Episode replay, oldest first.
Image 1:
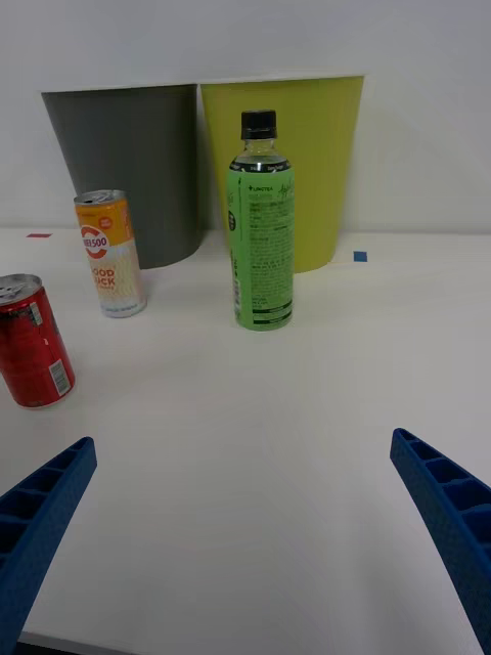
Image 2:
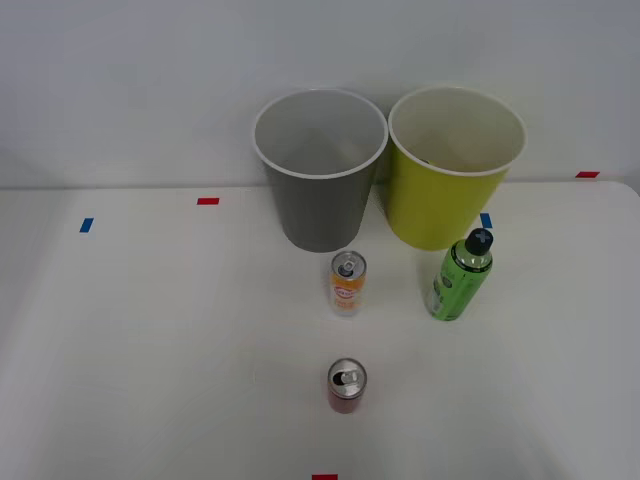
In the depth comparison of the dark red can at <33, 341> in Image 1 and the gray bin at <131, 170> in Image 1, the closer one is the dark red can.
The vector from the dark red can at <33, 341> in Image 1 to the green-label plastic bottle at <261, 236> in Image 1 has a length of 8.3 inches.
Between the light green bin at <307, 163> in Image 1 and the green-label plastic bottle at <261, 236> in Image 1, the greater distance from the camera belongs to the light green bin.
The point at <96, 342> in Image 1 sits 16.8 inches from the camera.
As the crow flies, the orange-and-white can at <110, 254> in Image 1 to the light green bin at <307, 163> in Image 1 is 9.6 inches.
